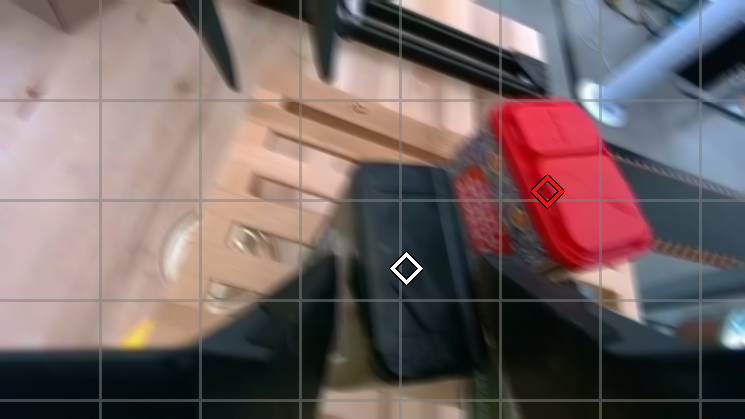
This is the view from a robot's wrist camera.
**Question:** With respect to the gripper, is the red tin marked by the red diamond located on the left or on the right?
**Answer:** right

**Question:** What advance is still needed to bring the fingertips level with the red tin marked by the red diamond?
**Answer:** ~0.022 m

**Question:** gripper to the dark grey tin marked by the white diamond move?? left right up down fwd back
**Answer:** left 0.001 m, up 0.007 m, back 0.010 m

